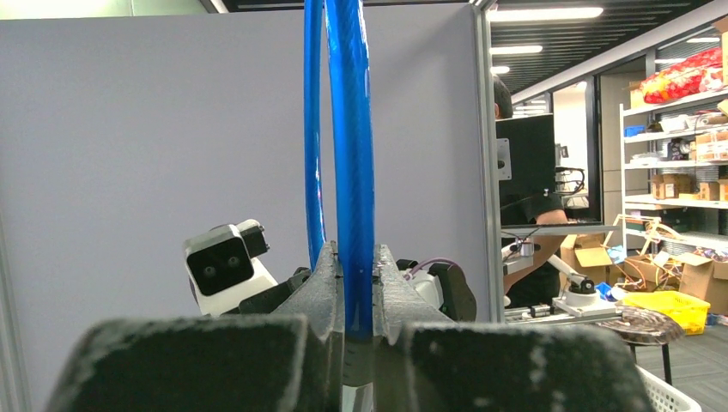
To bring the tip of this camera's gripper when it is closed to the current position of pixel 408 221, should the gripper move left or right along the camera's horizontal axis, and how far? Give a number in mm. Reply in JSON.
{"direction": "right", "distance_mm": 92}

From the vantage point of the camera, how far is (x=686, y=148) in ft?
11.510

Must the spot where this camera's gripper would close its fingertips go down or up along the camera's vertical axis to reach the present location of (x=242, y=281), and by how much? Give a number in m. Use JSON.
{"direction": "down", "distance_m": 0.040}

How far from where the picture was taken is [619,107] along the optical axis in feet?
14.151

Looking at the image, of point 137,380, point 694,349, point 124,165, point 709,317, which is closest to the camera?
point 137,380

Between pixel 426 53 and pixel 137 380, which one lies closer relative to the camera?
pixel 137 380

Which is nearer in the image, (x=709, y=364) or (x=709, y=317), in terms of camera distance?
(x=709, y=364)

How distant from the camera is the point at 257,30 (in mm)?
738

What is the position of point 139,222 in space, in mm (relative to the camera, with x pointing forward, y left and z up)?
(753, 467, -34)

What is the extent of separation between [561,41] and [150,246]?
465.8 cm

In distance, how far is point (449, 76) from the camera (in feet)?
2.593

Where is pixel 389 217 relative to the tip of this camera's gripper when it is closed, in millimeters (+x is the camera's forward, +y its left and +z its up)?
(652, -50, -5)

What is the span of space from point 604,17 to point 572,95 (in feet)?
3.252

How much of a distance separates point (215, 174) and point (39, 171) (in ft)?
1.108

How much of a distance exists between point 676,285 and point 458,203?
348.7 cm

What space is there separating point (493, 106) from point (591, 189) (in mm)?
4436

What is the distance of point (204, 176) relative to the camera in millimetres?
756

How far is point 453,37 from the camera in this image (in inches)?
30.90

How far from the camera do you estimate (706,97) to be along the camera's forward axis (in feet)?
10.398

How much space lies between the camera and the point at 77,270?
2.463ft

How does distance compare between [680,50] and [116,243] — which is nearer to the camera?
[116,243]

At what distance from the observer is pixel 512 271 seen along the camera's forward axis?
3.320 feet

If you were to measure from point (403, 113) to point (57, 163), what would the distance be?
701 millimetres

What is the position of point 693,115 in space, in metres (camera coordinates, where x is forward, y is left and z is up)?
(3.376, -3.014, 0.840)

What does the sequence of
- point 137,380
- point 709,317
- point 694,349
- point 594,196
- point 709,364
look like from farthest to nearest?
1. point 594,196
2. point 709,317
3. point 694,349
4. point 709,364
5. point 137,380

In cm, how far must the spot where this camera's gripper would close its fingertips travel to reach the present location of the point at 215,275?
17.2

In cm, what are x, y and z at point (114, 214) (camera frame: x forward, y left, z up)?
(74.6, 51.4, -1.6)
